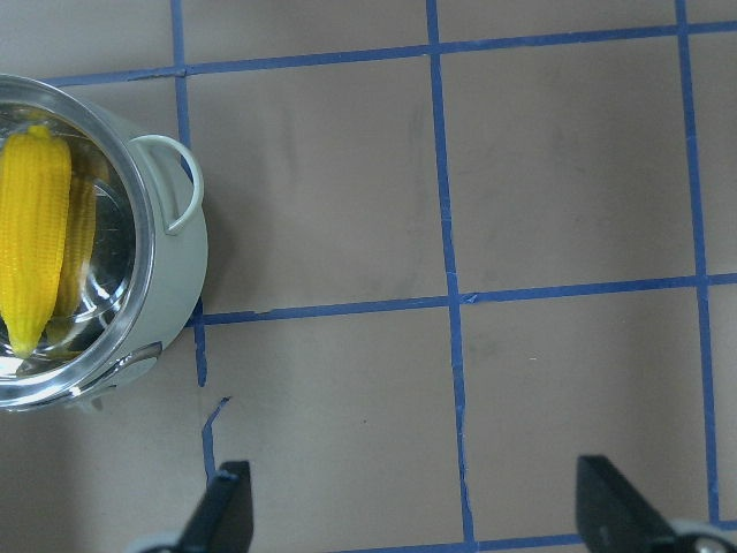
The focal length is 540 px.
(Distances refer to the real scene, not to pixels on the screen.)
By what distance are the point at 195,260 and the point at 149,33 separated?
23.8 centimetres

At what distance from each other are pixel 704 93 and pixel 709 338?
0.232 m

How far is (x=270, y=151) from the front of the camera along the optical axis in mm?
509

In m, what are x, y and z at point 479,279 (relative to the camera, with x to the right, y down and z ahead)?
(0.104, 0.001, 0.508)

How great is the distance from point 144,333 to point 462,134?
0.330 metres

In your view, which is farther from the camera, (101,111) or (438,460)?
(438,460)

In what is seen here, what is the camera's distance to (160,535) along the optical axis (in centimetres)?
51.5

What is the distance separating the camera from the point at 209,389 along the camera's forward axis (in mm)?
513

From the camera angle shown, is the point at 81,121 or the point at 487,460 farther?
the point at 487,460

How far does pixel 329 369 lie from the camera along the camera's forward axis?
51.2 cm

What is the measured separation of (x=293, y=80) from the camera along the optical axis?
1.667 feet

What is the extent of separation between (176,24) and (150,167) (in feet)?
0.670

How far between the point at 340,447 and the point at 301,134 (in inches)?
11.87

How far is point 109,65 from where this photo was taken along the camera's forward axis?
0.509 m

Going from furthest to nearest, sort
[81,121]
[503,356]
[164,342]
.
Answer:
[503,356] > [164,342] > [81,121]

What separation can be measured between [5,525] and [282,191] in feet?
1.386

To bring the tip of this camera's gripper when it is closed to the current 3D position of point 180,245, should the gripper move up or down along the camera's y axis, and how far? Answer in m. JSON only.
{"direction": "up", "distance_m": 0.083}

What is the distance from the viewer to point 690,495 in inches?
20.09

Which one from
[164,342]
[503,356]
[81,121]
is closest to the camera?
[81,121]

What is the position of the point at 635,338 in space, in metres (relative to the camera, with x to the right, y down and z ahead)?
(0.252, 0.057, 0.509)

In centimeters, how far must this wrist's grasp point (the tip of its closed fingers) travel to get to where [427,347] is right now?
35.1

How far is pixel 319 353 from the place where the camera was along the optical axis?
0.512m

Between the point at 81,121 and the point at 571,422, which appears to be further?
the point at 571,422

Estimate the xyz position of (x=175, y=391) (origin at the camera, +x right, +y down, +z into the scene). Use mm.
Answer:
(-187, 108, 513)

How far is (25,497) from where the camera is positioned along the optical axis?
1.691 ft

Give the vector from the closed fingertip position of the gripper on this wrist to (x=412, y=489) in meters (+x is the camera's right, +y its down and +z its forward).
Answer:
(0.028, 0.143, 0.350)

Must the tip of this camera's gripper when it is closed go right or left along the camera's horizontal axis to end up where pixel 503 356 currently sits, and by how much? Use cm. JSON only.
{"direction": "right", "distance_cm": 11.4}
